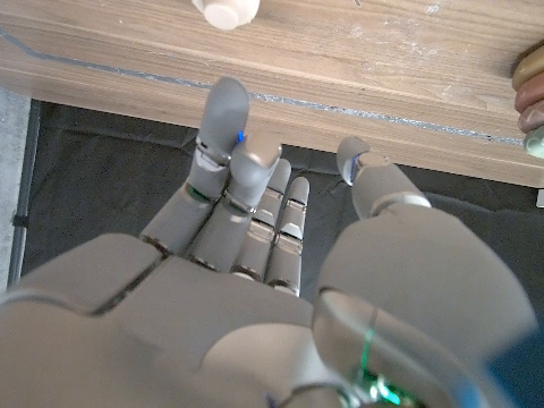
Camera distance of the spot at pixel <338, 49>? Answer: It's 24.0 centimetres away.
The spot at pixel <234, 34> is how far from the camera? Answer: It's roughly 24.0 centimetres from the lens.
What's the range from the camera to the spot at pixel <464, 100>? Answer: Depth: 29.7 centimetres.
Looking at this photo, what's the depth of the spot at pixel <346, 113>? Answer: Maybe 38.5 centimetres.
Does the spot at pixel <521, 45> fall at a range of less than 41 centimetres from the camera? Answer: Yes
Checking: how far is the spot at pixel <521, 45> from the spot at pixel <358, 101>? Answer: It comes to 15.6 centimetres.
